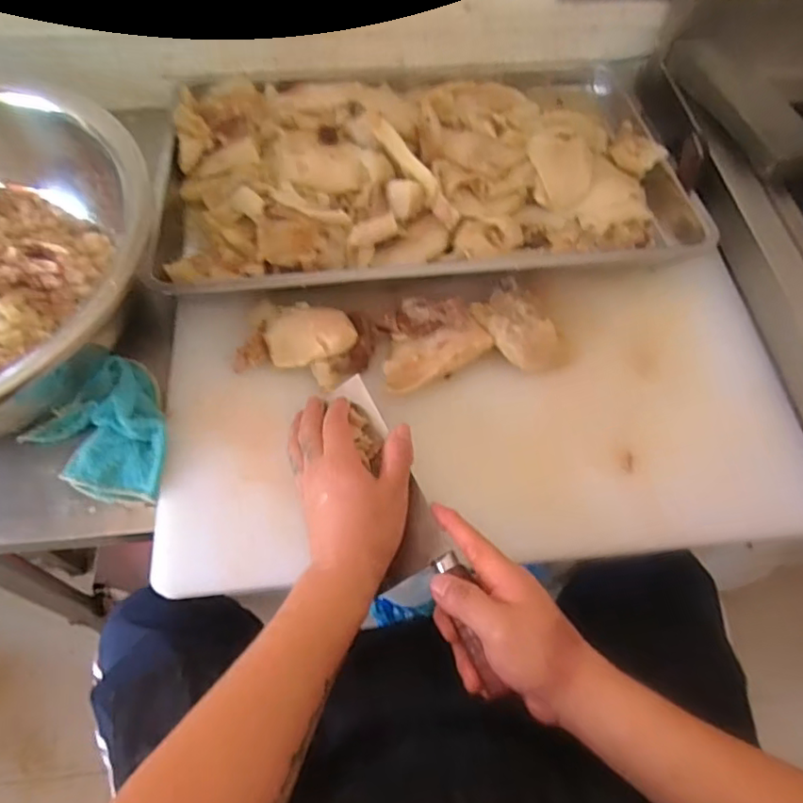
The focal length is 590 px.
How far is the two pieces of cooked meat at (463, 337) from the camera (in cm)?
59.2
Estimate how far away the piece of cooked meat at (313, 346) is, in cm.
57.9
